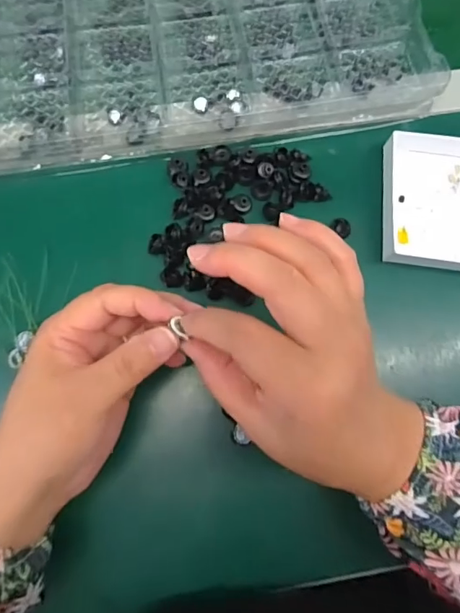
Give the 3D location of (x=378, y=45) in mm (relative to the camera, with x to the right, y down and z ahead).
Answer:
(126, -224, 355)

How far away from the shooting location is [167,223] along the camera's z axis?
1.140 feet

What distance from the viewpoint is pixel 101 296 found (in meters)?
0.24

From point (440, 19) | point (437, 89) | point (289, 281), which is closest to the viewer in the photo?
point (289, 281)

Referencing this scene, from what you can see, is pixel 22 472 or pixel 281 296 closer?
pixel 281 296

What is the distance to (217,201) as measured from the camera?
13.49 inches

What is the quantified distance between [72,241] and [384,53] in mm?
297

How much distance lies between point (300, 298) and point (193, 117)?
218mm

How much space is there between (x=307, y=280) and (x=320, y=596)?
0.30 meters

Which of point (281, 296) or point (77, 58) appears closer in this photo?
point (281, 296)

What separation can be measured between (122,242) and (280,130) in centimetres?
15.5

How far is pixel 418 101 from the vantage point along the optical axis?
34.7 cm

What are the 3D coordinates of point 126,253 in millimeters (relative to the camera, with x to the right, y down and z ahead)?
(-77, -44, 345)

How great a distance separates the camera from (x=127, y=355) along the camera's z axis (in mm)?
233

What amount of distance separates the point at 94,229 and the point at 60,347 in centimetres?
13.2

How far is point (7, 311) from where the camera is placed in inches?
12.72

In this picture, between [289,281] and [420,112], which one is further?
[420,112]

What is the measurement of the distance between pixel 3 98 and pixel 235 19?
0.21 meters

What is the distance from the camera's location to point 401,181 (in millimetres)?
357

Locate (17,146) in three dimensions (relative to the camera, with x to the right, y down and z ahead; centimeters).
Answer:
(-16.7, -12.8, 34.4)

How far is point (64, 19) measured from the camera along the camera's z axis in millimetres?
351

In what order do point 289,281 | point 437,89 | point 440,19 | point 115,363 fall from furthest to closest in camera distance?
point 440,19 → point 437,89 → point 115,363 → point 289,281

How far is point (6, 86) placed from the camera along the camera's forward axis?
344mm
